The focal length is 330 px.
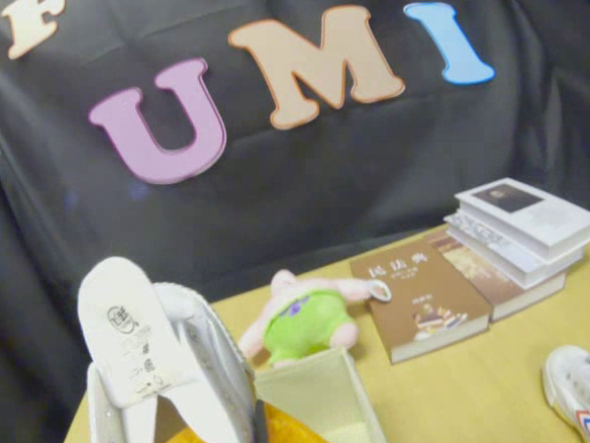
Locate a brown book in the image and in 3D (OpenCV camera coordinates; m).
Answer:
(418, 296), at (0.206, 0.132, 0.504)

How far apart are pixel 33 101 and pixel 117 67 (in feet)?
0.92

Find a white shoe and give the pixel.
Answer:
[160,355]

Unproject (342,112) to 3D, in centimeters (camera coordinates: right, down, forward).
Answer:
(12.5, -31.4, 78.6)

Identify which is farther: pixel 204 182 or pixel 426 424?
pixel 204 182

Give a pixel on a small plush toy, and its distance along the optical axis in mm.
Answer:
(302, 317), 435 mm

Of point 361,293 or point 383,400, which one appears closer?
point 383,400

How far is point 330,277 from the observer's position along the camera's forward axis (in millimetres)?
689

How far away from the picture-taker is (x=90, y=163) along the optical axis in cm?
74.6

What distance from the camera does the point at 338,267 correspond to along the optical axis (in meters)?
0.72

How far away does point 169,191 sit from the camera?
79.9 centimetres

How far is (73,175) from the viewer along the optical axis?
744 millimetres

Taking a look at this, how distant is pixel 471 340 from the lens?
1.377 feet

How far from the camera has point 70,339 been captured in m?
0.72

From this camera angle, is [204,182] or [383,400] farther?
[204,182]

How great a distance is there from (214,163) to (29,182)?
550 mm

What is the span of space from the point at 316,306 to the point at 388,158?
0.55 meters

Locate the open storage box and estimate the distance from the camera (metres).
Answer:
(332, 406), 0.296 metres

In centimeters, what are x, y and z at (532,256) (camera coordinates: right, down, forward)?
(40.4, 4.2, 45.1)

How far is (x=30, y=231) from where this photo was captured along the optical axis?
72.7cm

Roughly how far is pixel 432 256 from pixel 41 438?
1.06 meters
